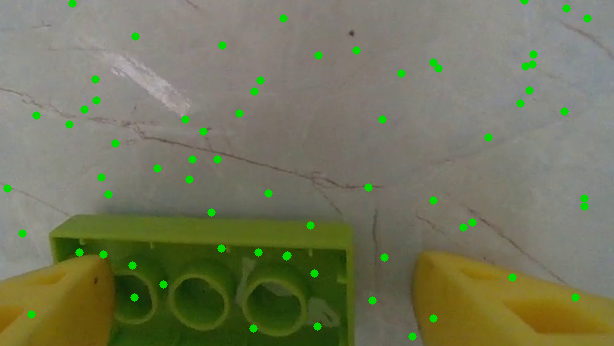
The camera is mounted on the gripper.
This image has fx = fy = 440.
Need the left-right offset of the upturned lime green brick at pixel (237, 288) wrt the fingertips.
Probably 5 millimetres left.
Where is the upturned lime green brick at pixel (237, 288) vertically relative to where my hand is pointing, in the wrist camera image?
3 millimetres down in the tool frame.
